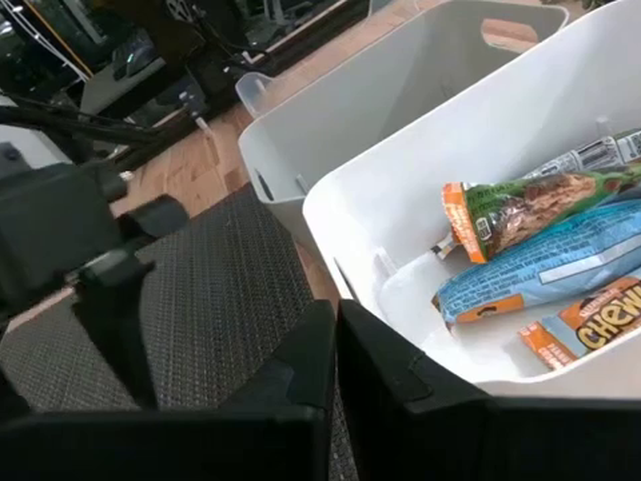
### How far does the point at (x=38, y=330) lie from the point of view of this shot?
Roughly 45.2 cm.

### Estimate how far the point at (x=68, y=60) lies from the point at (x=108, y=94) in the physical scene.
Roughly 285.8 cm.

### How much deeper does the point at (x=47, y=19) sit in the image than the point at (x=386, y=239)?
Roughly 286.1 cm.

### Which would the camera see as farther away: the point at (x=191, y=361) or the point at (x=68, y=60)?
The point at (x=68, y=60).

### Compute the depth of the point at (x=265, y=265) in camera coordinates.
Roughly 34.9 cm.

